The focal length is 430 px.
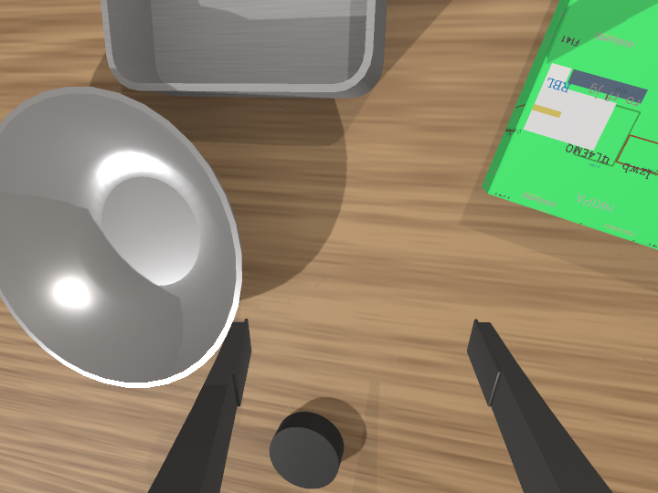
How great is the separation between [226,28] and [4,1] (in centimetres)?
13.9

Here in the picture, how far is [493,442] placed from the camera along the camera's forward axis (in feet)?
0.78

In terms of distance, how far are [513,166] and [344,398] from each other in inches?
6.31

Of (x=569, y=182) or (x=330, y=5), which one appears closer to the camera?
(x=569, y=182)

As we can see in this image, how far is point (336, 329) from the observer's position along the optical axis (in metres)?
0.24

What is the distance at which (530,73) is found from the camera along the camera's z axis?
0.18m

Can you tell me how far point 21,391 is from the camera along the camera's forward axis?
0.32 meters

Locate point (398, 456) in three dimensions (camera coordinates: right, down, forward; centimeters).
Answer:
(4.2, 12.5, 25.4)

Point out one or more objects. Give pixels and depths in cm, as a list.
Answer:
- bowl (114, 238): 25.8 cm
- cap (307, 450): 25.1 cm

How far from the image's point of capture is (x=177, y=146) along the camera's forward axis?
0.696 ft

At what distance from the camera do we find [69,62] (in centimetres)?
24.0

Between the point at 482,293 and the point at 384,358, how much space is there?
0.07 metres

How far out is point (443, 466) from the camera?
0.25m

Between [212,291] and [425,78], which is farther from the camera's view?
[212,291]

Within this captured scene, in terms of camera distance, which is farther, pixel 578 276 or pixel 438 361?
pixel 438 361

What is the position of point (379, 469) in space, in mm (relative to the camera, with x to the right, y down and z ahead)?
(31, 136, 260)

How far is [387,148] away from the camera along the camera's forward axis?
0.21 metres

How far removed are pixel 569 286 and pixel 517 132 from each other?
0.278 feet
